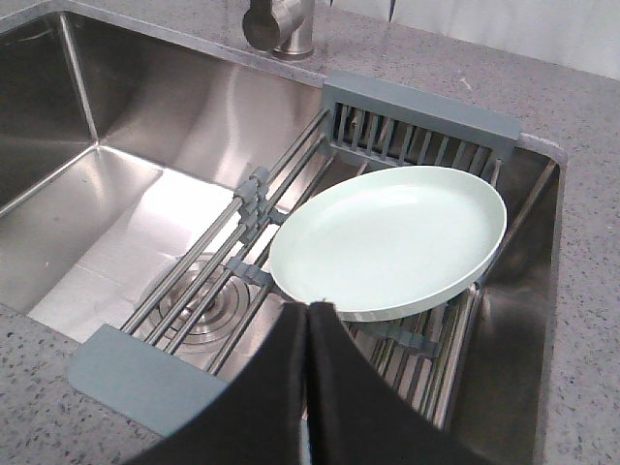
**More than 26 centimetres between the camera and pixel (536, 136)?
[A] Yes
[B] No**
[A] Yes

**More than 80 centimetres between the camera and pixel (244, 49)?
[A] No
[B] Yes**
[A] No

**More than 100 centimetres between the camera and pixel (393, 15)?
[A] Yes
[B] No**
[B] No

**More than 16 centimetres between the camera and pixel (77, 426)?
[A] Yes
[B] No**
[A] Yes

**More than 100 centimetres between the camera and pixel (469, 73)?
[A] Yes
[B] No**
[B] No

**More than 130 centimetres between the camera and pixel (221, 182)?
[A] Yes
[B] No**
[B] No

